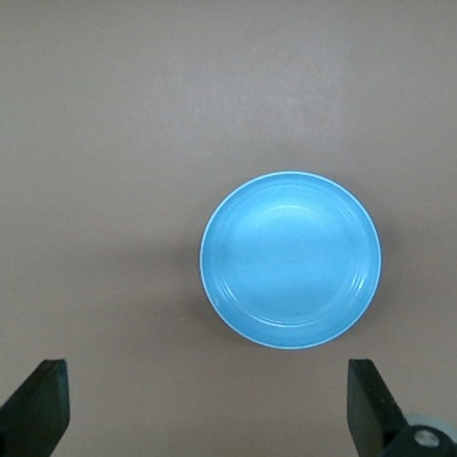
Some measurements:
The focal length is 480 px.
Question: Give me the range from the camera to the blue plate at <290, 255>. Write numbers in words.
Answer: Fifty-four centimetres.

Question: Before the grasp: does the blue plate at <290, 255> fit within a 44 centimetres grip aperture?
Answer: Yes.

